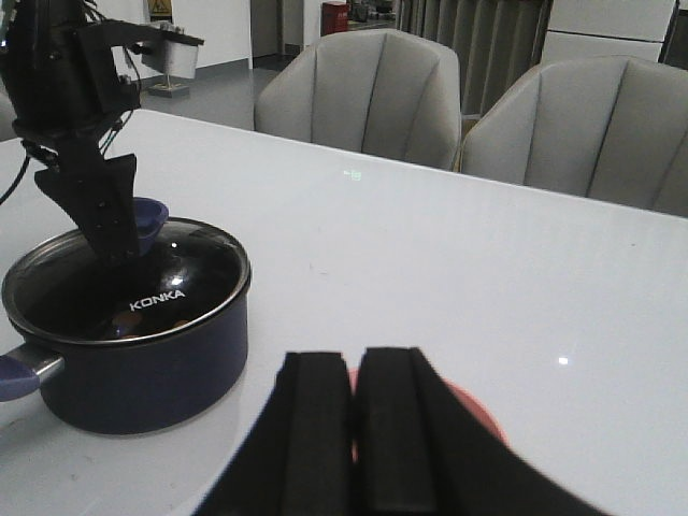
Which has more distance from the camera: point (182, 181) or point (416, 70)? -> Point (416, 70) sits farther back.
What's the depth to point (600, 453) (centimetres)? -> It's roughly 38.7 centimeters from the lens.
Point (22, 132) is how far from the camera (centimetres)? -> About 33.0 centimeters from the camera.
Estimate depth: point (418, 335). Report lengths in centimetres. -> 49.7 centimeters or so.
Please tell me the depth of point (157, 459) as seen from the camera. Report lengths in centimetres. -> 36.5 centimeters from the camera.
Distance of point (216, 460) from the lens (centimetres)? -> That's 36.6 centimeters.
